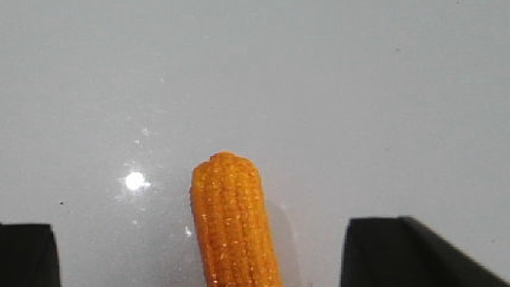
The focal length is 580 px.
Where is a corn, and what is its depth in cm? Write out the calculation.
Pixel: (241, 268)
Edge pixels: (207, 281), (279, 265)
Apparent span = √((279 − 207)² + (281 − 265)²) = 74 px
True span ≈ 4.2 cm
Distance = focal length × true span / apparent span = 580 × 4.2 / 74 = 32.9 cm
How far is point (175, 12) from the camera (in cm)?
50.6
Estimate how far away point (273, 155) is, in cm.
40.6
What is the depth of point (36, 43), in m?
0.522
